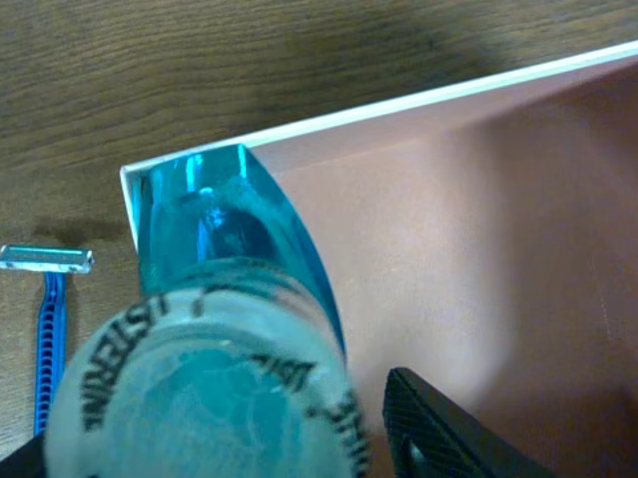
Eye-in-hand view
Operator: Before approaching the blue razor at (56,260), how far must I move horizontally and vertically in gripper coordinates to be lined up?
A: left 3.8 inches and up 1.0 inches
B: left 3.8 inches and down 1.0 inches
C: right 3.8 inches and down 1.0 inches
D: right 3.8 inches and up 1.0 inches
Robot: B: left 3.8 inches and down 1.0 inches
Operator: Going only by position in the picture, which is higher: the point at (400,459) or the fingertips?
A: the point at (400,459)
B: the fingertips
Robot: B: the fingertips
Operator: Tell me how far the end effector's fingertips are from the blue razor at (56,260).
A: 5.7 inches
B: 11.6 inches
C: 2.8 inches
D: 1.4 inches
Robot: A: 5.7 inches
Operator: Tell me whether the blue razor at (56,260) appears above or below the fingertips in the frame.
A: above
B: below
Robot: A: above
